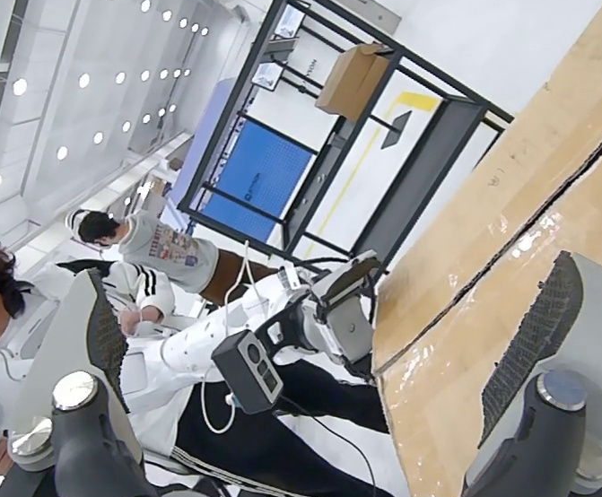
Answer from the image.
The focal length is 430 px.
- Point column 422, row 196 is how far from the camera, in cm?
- 144.8 centimeters
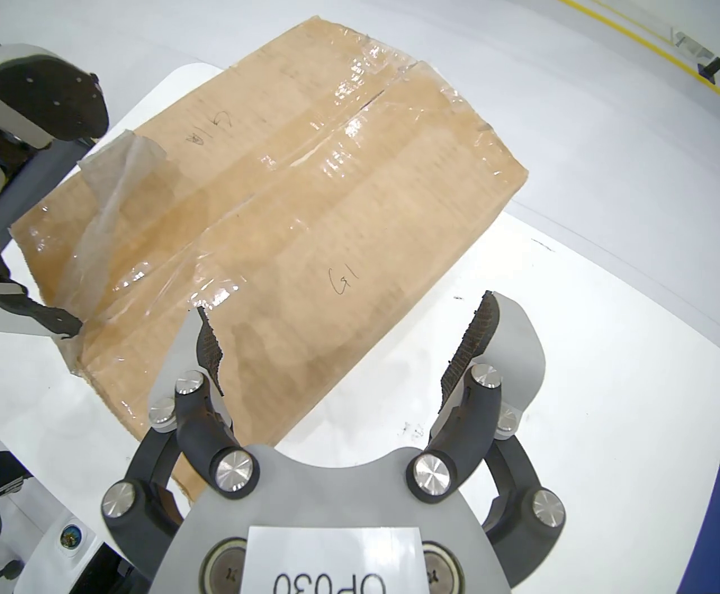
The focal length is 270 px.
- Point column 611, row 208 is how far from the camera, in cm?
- 107.4 centimeters
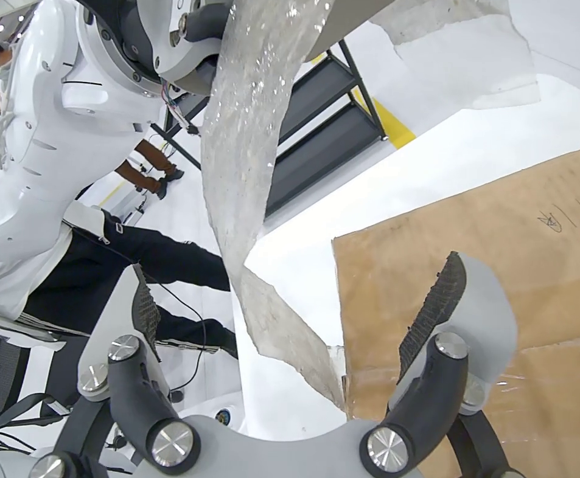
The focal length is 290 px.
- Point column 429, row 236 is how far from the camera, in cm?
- 21.1 centimeters
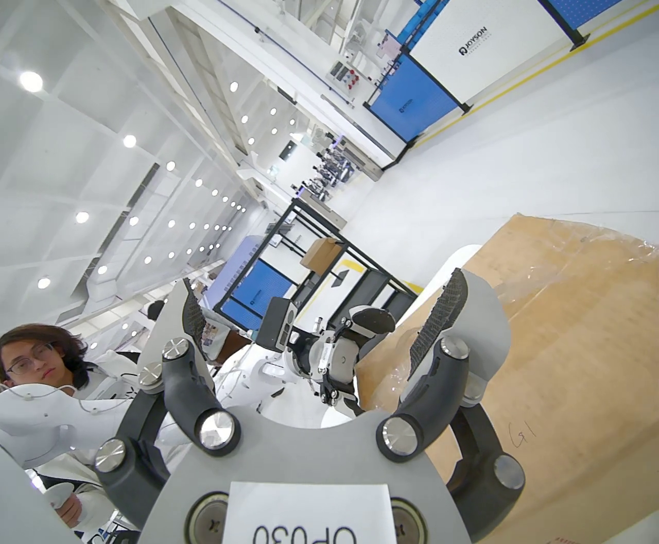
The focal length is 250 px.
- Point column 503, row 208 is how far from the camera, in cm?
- 141.7 centimeters
